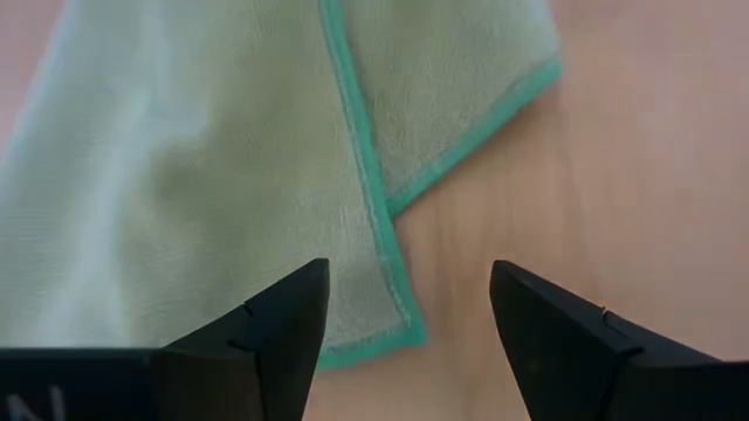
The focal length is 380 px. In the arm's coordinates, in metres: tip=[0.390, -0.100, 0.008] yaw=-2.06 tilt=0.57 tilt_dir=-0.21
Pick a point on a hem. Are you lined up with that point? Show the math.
Hem: pixel (375, 211)
Going straight down, the gripper lands at: (417, 281)
Gap right in the image ≈ -0.014 m
Gap up in the image ≈ 0.023 m
Image right, in the arm's axes = (cos(yaw), sin(yaw)) = (cos(-2.06), sin(-2.06)) = (-0.470, -0.883)
Image up, in the arm's axes = (-sin(yaw), cos(yaw)) = (0.883, -0.470)
Move = gap right · image right + gap up · image up = -0.014 · (-0.470, -0.883) + 0.023 · (0.883, -0.470) = (0.027, 0.002) m
Goal = tip + move = (0.390, -0.100) + (0.027, 0.002) = (0.417, -0.098) m
Distance to move = √(0.027² + 0.002²) = 0.027 m
Lined up (within 0.02 m)? 0.027 ≥ 0.02, so no
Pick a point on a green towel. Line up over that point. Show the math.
Green towel: pixel (187, 200)
Going straight down, the gripper lands at: (417, 281)
Gap right in the image ≈ -0.085 m
Gap up in the image ≈ 0.030 m
Image right, in the arm's axes = (cos(yaw), sin(yaw)) = (cos(-2.06), sin(-2.06)) = (-0.470, -0.883)
Image up, in the arm's axes = (-sin(yaw), cos(yaw)) = (0.883, -0.470)
Move = gap right · image right + gap up · image up = -0.085 · (-0.470, -0.883) + 0.030 · (0.883, -0.470) = (0.066, 0.061) m
Goal = tip + move = (0.390, -0.100) + (0.066, 0.061) = (0.456, -0.039) m
Distance to move = √(0.066² + 0.061²) = 0.090 m
Lined up already (within 0.02 m)? 0.090 ≥ 0.02, so no
